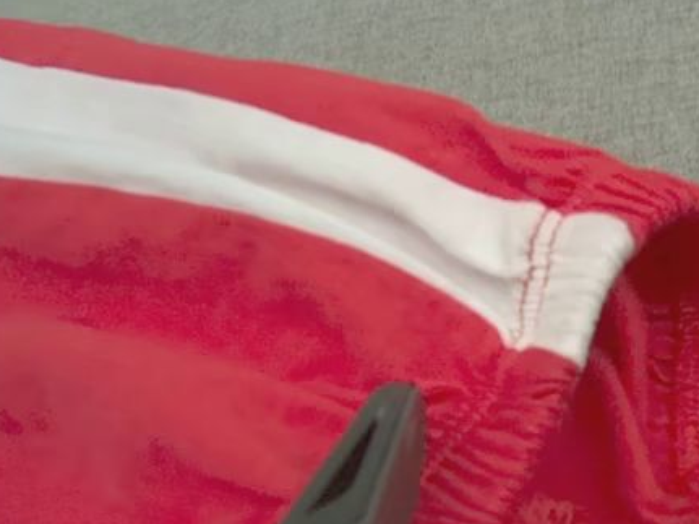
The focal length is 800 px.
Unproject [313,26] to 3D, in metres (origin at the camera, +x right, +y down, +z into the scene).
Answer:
(-0.009, -0.067, 0.247)

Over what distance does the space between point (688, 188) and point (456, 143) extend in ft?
0.124

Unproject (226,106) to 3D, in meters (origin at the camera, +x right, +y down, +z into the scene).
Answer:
(-0.021, -0.027, 0.154)

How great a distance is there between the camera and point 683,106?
0.164 metres

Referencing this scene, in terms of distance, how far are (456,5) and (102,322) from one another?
5.06 inches

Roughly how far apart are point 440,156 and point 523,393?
4.3 cm

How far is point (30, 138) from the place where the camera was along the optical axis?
17.8 centimetres

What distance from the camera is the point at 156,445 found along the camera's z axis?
0.438 feet

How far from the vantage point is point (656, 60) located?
0.579 ft

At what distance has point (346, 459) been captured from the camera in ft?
0.296

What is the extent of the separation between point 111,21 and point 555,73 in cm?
17.7

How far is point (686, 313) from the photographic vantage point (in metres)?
0.120

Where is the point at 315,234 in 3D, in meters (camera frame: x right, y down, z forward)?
(-0.005, -0.004, 0.134)

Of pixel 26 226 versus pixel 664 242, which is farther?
pixel 26 226

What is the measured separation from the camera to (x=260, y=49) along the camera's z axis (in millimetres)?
249

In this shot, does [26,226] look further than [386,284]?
Yes

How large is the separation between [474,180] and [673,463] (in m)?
0.054

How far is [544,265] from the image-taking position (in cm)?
11.2

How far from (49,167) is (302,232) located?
6.1 cm

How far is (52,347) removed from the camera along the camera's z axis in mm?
152
